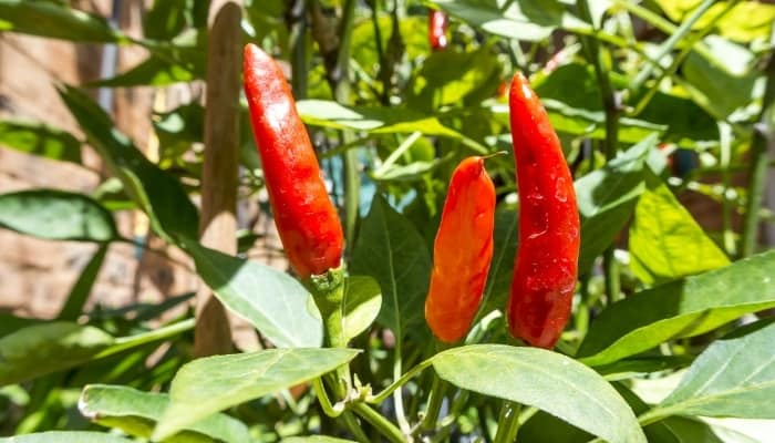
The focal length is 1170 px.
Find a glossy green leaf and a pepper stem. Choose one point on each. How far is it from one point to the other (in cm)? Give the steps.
Glossy green leaf: at (239, 381), depth ≈ 25.7 cm
Pepper stem: at (331, 316), depth ≈ 33.0 cm
Difference in the image plane ≈ 1.9 cm
Depth difference = 33.0 - 25.7 = 7.3 cm
Straight-line distance = sqrt(difference in the image plane^2 + depth difference^2) = sqrt(1.9^2 + 7.3^2) = 7.5 cm
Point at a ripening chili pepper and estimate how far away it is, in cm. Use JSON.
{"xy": [541, 225], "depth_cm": 31.0}
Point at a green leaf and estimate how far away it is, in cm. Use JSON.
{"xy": [370, 119], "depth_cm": 41.7}
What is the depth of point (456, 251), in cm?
31.1
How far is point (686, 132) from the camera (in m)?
0.500
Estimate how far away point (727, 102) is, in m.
0.438
